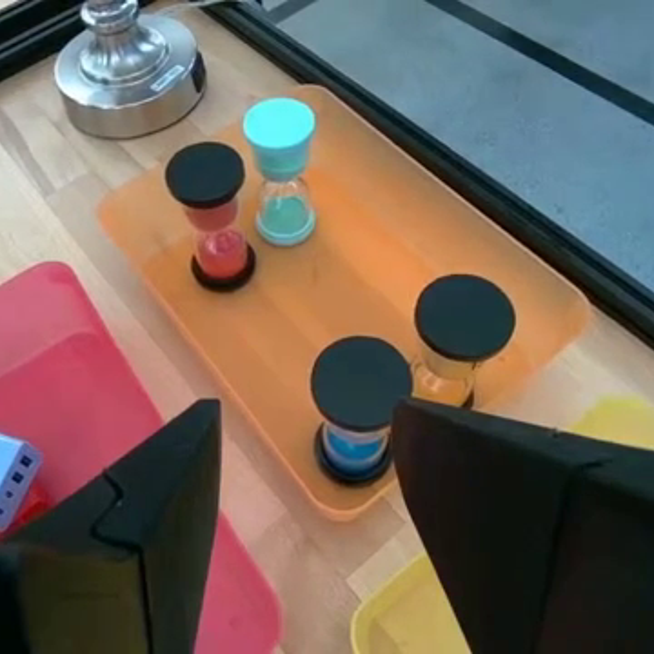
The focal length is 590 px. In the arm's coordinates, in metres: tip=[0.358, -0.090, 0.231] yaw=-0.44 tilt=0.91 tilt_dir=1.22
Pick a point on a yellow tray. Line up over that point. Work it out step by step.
Yellow tray: pixel (404, 624)
Spot straight below the gripper: (332, 594)
Offset right in the picture: about 0.037 m
Offset up in the picture: about -0.015 m
Picture right, in the arm's axes = (cos(yaw), sin(yaw)) = (cos(-0.44), sin(-0.44)) = (0.905, -0.426)
Picture up, in the arm's axes = (-sin(yaw), cos(yaw)) = (0.426, 0.905)
Move = offset right * picture right + offset up * picture up = 0.037 * (0.905, -0.426) + (-0.015) * (0.426, 0.905) = (0.027, -0.029) m
Goal = tip + move = (0.358, -0.090) + (0.027, -0.029) = (0.385, -0.119) m
Length of the move = sqrt(0.027^2 + (-0.029)^2) = 0.040 m
Lined up to begin with (within 0.02 m)? 0.040 >= 0.02, so no
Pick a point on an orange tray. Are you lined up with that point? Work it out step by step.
Orange tray: pixel (331, 289)
Spot straight below the gripper: (332, 594)
Offset right in the picture: about 0.010 m
Offset up in the picture: about 0.196 m
Picture right, in the arm's axes = (cos(yaw), sin(yaw)) = (cos(-0.44), sin(-0.44)) = (0.905, -0.426)
Picture up, in the arm's axes = (-sin(yaw), cos(yaw)) = (0.426, 0.905)
Move = offset right * picture right + offset up * picture up = 0.010 * (0.905, -0.426) + 0.196 * (0.426, 0.905) = (0.093, 0.173) m
Goal = tip + move = (0.358, -0.090) + (0.093, 0.173) = (0.451, 0.083) m
Length of the move = sqrt(0.093^2 + 0.173^2) = 0.196 m
Lined up (within 0.02 m)? 0.196 >= 0.02, so no
